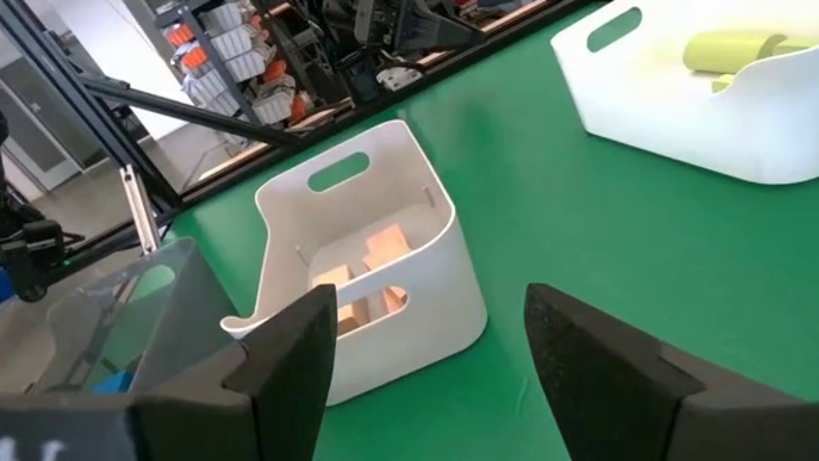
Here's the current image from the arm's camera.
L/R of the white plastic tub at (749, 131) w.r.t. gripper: right
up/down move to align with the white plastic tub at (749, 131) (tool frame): 1.9 cm up
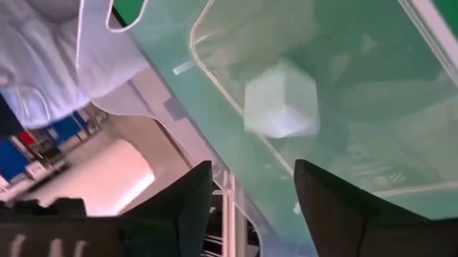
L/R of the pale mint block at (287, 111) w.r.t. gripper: right
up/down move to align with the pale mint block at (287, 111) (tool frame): 2.0 cm up
